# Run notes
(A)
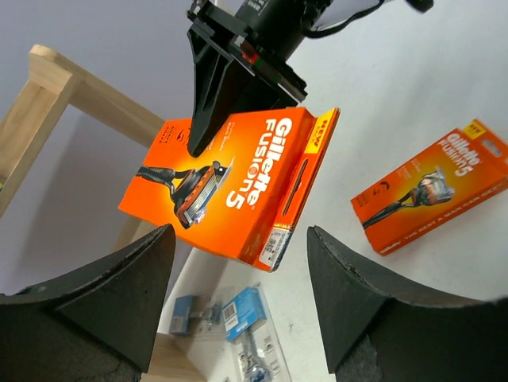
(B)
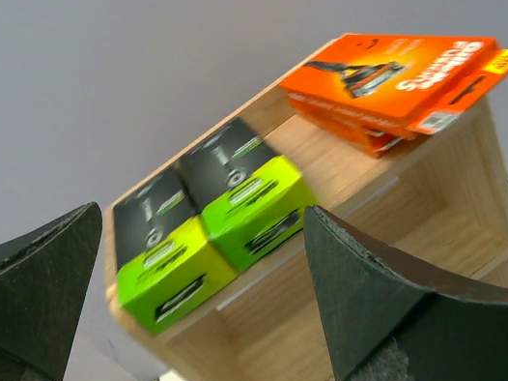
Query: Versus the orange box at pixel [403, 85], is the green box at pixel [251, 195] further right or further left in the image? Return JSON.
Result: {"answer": "left"}
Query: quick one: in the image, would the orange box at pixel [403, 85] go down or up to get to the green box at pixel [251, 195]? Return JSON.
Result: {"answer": "down"}
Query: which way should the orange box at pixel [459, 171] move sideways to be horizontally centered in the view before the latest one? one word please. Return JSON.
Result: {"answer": "left"}
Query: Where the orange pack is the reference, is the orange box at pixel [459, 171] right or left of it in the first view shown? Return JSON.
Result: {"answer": "right"}
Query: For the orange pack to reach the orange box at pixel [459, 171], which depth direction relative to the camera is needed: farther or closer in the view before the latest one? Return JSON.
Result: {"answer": "farther"}
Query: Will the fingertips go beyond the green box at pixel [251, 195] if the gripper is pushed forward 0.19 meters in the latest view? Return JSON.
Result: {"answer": true}
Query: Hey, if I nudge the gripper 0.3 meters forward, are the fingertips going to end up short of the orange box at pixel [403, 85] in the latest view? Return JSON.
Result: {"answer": false}
